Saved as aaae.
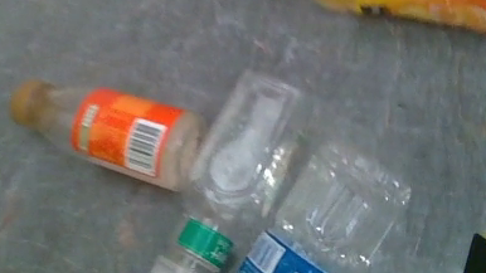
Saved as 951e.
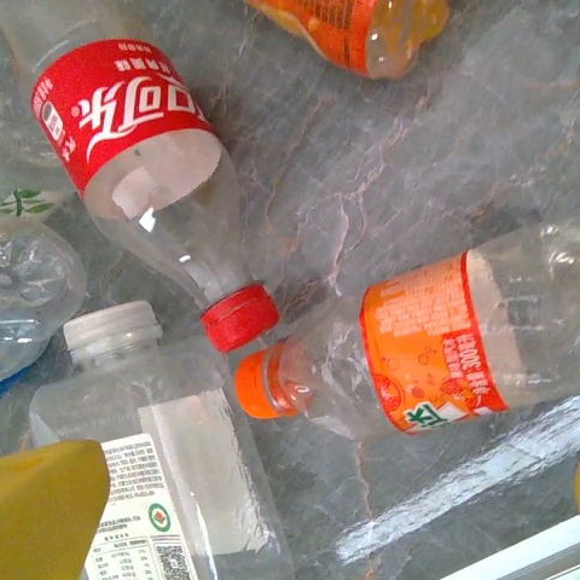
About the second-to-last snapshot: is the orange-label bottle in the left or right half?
left

